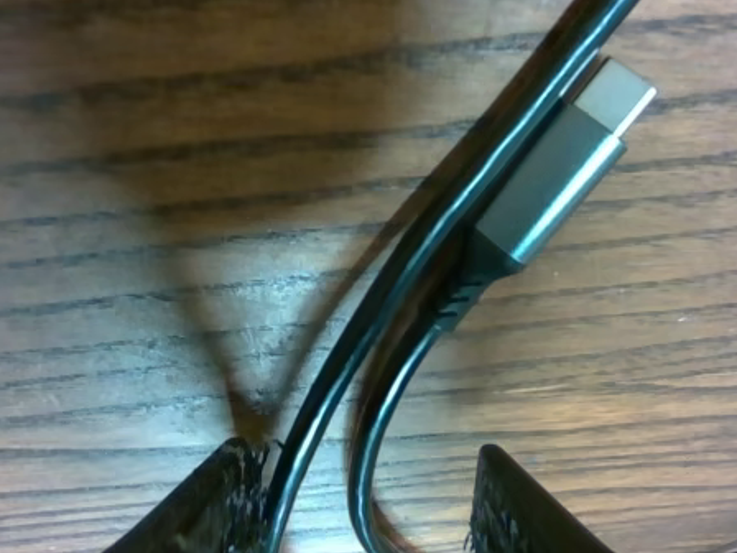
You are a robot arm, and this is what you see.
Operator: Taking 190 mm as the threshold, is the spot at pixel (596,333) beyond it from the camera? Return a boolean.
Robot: False
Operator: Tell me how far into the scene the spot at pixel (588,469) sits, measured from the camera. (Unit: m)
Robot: 0.125 m
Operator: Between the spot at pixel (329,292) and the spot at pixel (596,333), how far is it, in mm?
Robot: 52 mm
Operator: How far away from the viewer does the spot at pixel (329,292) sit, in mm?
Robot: 86 mm
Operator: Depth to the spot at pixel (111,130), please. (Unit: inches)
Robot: 2.6 in
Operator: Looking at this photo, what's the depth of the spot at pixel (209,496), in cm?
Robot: 7.0 cm
